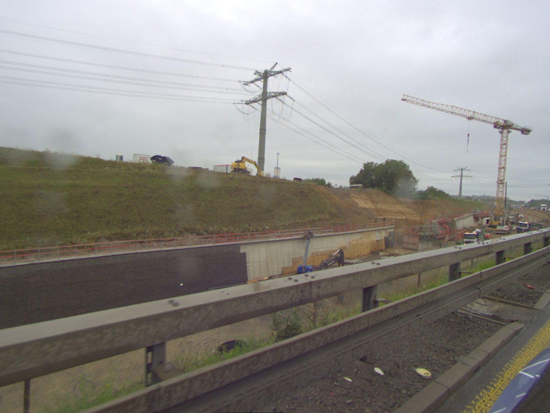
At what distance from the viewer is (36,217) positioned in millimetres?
37333

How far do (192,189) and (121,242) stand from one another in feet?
57.1

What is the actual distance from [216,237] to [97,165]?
24829 millimetres

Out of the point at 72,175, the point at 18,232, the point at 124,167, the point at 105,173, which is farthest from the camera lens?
the point at 124,167

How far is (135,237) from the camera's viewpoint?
135 feet

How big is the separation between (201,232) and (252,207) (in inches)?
563

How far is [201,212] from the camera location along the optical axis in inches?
2010

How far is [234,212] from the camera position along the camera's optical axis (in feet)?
182

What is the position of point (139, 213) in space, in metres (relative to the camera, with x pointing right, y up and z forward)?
(-18.25, -0.92, 45.14)

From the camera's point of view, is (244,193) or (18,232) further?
(244,193)

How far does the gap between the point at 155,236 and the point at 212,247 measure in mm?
7321

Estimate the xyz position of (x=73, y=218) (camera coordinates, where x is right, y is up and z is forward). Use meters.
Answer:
(-24.10, -1.38, 39.48)

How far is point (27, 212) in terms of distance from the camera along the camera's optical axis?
123ft

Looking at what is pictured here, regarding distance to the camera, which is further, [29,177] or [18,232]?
[29,177]

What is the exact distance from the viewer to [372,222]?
255 feet

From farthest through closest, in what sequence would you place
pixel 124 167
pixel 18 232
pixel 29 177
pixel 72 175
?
pixel 124 167, pixel 72 175, pixel 29 177, pixel 18 232

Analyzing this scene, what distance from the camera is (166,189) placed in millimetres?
52373

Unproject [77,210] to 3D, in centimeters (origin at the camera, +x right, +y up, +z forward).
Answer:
(-2435, -41, 4093)

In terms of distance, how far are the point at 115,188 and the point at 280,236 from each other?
2510cm

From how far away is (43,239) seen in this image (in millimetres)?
34740

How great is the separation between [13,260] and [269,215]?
37.6 m

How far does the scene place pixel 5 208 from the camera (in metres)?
36.4

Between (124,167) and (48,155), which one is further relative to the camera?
(124,167)
